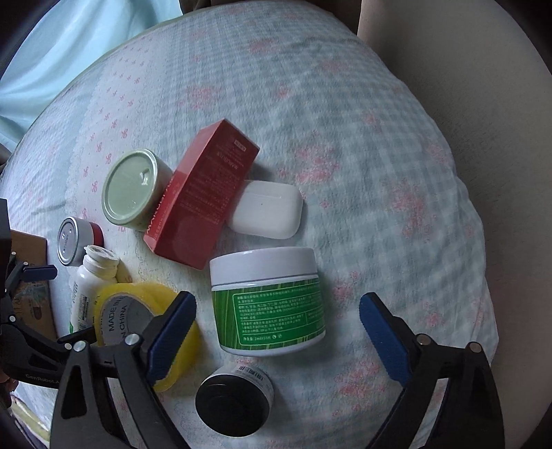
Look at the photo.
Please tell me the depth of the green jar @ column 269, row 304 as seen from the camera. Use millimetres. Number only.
98
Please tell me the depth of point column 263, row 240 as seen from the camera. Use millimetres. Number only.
165
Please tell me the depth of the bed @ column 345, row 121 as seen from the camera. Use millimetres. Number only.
179
